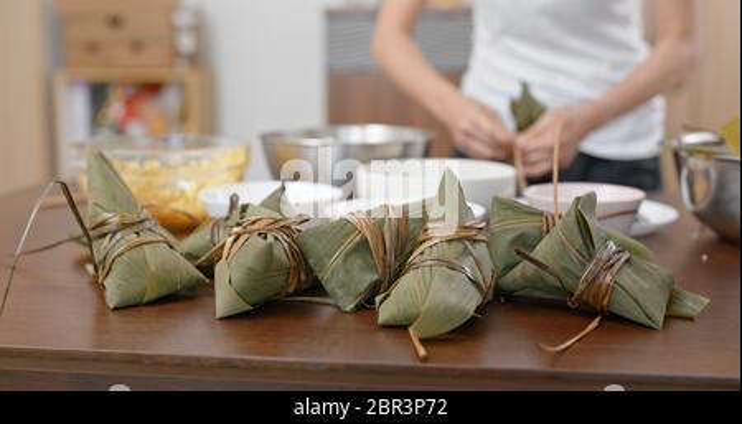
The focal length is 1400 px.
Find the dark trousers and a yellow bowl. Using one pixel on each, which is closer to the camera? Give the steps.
Dark trousers: pixel (609, 172), depth ≈ 222.1 cm
Yellow bowl: pixel (170, 172), depth ≈ 170.4 cm
Comparison: 170.4 < 222.1
Answer: yellow bowl
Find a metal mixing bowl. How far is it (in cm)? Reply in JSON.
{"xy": [338, 150], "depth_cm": 184.6}
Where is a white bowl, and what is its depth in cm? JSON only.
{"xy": [393, 203], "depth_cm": 141.9}
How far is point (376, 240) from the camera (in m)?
1.317
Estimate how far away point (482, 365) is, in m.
1.210
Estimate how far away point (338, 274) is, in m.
1.329
